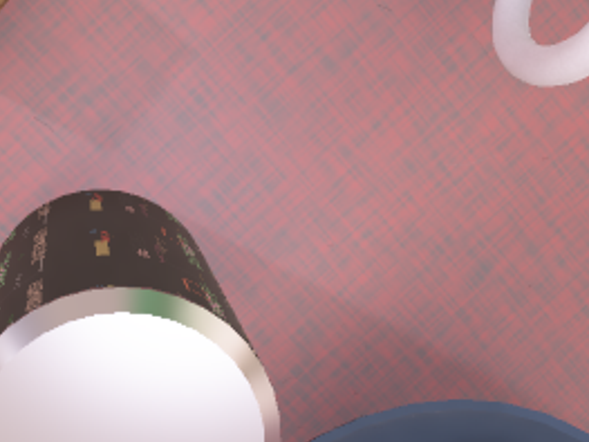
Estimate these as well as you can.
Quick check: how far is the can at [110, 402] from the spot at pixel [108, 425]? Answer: About 0.005 m, straight-line.
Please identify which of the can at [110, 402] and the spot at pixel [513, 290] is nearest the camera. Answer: The can at [110, 402] is closest.
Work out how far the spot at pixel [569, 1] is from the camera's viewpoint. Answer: 0.342 m.
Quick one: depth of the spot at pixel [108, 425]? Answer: Looks like 0.212 m.
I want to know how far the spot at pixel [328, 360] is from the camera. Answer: It's roughly 0.349 m from the lens.
